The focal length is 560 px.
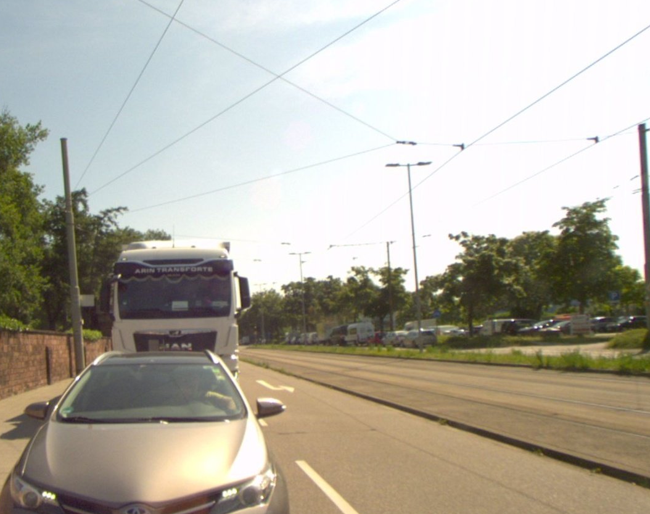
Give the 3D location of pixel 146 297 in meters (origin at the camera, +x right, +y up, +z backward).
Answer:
(-4.07, -0.85, -12.11)

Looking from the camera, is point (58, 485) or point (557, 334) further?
point (557, 334)

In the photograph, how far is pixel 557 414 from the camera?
11.0m

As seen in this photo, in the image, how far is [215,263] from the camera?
10.8 metres

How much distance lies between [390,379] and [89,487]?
688 inches

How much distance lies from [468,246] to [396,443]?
43000 mm

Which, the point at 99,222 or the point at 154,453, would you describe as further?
the point at 99,222

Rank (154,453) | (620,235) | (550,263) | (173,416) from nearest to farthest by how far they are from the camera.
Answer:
(154,453) → (173,416) → (620,235) → (550,263)

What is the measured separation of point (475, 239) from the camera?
49953 millimetres

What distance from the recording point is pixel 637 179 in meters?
32.5

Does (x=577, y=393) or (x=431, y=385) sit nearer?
(x=577, y=393)

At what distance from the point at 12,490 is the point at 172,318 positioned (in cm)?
758

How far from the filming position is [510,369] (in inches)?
832

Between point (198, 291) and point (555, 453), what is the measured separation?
757 centimetres

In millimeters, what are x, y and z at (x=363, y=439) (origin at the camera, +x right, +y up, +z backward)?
(548, -2929, -9155)

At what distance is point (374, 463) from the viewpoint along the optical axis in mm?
7435

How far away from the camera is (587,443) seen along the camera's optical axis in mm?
8480

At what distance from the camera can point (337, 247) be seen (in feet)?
88.0

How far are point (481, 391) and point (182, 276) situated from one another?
8.78 meters

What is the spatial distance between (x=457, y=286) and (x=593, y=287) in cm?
871

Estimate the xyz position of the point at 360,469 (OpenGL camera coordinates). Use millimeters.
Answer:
(397, -2653, -7052)

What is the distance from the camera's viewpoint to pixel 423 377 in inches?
777

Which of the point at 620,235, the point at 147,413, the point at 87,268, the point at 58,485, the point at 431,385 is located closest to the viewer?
the point at 58,485
